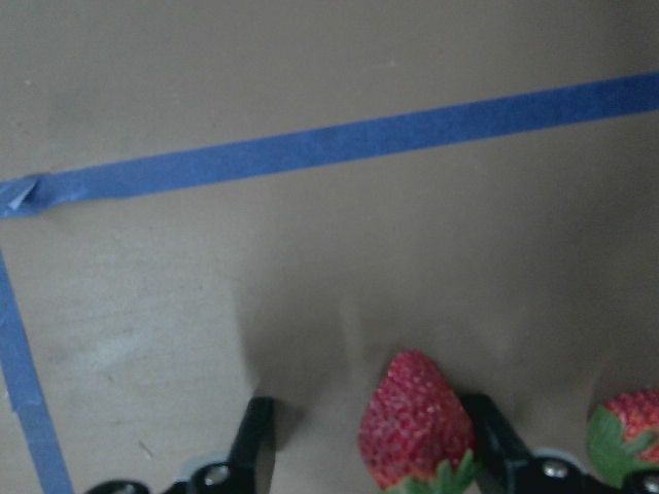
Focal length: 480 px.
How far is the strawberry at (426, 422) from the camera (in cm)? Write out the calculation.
Real size: about 2.9 cm
Edges: (361, 422), (472, 422)
Size in pixels = 472 - 361 = 111 px
Distance = focal length * real size / size in pixels = 480 * 2.9 / 111 = 12.5 cm
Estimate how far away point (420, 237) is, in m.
0.137
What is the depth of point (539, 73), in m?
0.128
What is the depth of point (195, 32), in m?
0.126
